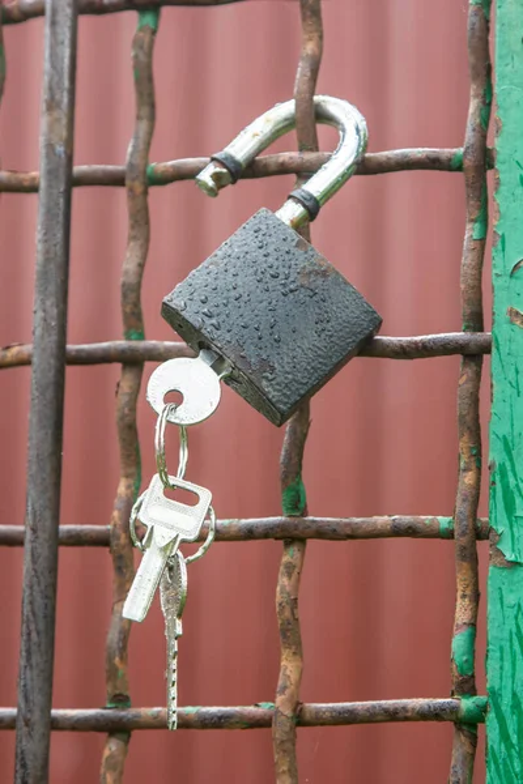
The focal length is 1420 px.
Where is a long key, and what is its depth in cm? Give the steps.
Position in the image: (173, 626)
Opposite edges: (171, 728), (178, 550)
Apparent span = √((178 - 171)² + (728 - 550)²) = 178 px
Real span ≈ 5.8 cm
Depth = focal length · real span / apparent span = 1420 · 5.8 / 178 = 46.3 cm
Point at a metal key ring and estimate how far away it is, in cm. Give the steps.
Position in the image: (161, 446)
Opposite edges: (166, 403), (171, 489)
Apparent span = √((171 - 166)² + (489 - 403)²) = 86 px
Real span ≈ 2.8 cm
Depth = focal length · real span / apparent span = 1420 · 2.8 / 86 = 46.2 cm
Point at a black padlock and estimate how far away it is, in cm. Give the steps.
Position in the image: (277, 278)
Opposite edges: (262, 412), (293, 101)
Apparent span = √((293 - 262)² + (412 - 101)²) = 313 px
Real span ≈ 10.7 cm
Depth = focal length · real span / apparent span = 1420 · 10.7 / 313 = 48.5 cm
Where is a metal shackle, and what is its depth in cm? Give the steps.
Position in the image: (280, 127)
Opposite edges: (196, 179), (368, 136)
Apparent span = √((368 - 196)² + (179 - 136)²) = 177 px
Real span ≈ 6.4 cm
Depth = focal length · real span / apparent span = 1420 · 6.4 / 177 = 51.3 cm
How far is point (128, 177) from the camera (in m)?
0.578
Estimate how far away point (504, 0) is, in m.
0.523
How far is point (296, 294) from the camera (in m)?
0.484
